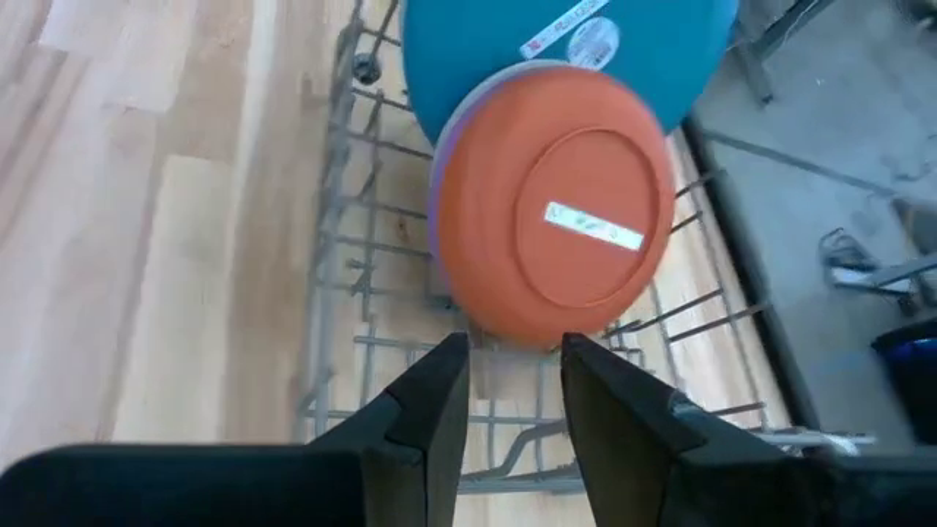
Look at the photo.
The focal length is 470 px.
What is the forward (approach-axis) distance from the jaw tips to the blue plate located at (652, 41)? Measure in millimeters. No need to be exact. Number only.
292

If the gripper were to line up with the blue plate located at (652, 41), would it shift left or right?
right

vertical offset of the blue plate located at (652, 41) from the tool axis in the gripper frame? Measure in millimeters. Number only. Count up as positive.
90

